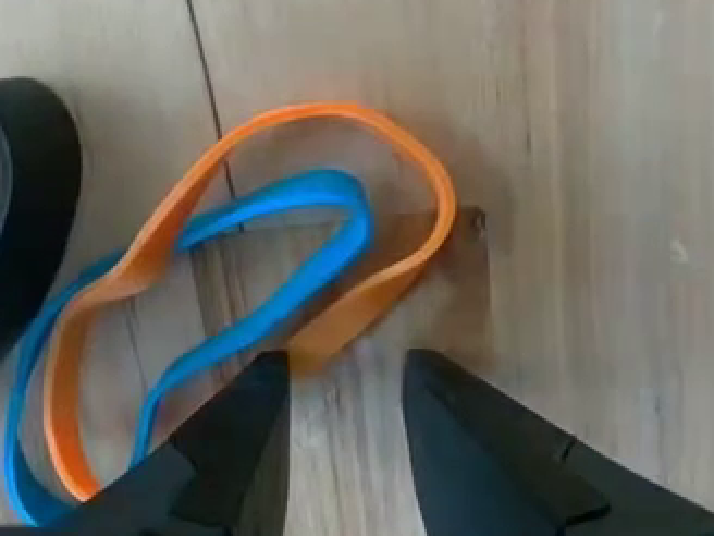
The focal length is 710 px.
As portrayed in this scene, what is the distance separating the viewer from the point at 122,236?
10.4 cm

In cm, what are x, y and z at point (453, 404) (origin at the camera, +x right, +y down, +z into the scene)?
(1.1, 1.6, 8.7)

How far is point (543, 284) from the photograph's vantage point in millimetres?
106

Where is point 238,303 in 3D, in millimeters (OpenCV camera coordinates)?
(-18, 5, 107)

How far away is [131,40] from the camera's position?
0.313 feet

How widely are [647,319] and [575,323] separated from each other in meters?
0.010

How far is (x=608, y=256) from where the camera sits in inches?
4.12

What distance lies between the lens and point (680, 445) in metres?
0.114

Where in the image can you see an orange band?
(321,223)

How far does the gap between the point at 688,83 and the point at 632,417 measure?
5.0 centimetres

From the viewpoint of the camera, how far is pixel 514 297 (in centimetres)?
10.7

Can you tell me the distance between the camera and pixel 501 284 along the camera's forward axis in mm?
106

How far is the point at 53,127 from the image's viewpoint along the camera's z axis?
93mm

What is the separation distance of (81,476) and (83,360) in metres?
0.019

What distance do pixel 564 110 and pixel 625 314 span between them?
0.032 m
